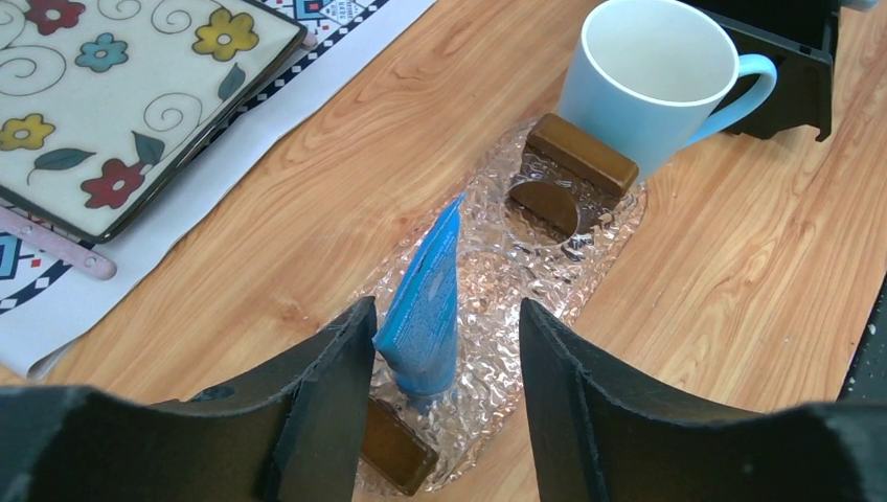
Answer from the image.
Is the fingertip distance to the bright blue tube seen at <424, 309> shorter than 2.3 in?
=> yes
